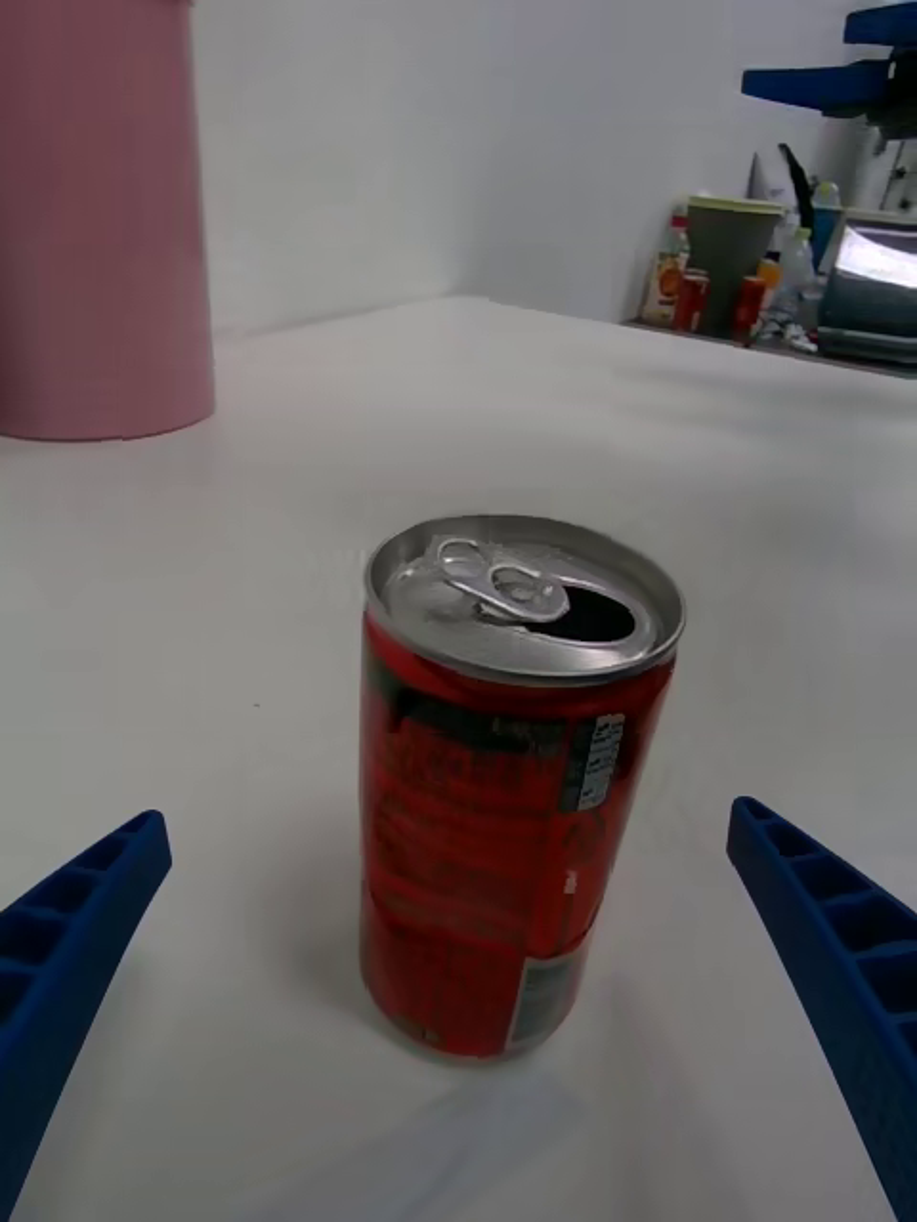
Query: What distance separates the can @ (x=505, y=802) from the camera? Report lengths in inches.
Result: 4.6 inches
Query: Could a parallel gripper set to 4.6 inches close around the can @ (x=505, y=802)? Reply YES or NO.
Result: YES
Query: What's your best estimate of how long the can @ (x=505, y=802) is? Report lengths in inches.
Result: 4.3 inches
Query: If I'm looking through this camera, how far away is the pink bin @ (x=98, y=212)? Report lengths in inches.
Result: 15.3 inches
